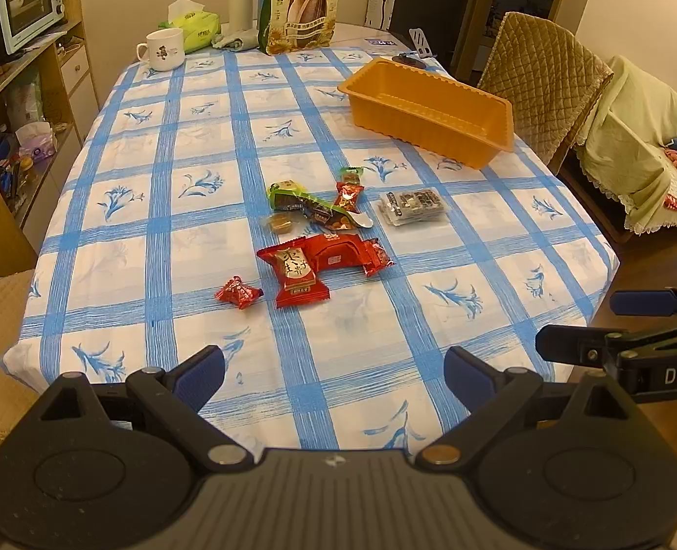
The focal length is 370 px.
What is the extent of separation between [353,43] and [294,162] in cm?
59.5

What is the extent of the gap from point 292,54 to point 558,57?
2.539 ft

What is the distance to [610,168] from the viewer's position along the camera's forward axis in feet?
5.188

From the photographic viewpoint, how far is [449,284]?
37.6 centimetres

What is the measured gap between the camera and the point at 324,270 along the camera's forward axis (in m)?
0.365

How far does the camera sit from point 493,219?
1.480 ft

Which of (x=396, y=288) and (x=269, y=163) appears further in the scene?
(x=269, y=163)

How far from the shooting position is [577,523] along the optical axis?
0.037m

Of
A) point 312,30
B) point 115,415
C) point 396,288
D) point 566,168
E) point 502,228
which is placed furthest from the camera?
point 566,168

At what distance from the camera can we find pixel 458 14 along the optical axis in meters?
1.052

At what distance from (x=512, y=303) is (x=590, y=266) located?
0.586 feet

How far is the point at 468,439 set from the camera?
0.064 metres

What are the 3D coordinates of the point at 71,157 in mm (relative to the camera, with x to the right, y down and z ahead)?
(-985, -422, 1029)

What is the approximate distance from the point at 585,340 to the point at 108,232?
0.447 meters

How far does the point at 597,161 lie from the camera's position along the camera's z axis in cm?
163.0

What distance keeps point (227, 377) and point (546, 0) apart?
4949 mm

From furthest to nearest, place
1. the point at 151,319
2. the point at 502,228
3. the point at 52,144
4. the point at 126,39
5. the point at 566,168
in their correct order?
the point at 566,168, the point at 126,39, the point at 52,144, the point at 502,228, the point at 151,319

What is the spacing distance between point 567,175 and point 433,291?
2.237 metres

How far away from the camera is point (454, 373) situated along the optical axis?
0.420 ft

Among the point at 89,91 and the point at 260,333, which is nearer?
the point at 260,333

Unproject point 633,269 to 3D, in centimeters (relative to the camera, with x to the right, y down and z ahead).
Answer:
(165.2, -0.9, 155.2)

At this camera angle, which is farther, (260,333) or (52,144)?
(52,144)

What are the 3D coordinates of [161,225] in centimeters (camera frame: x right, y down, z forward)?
(-20.0, -5.5, 37.7)
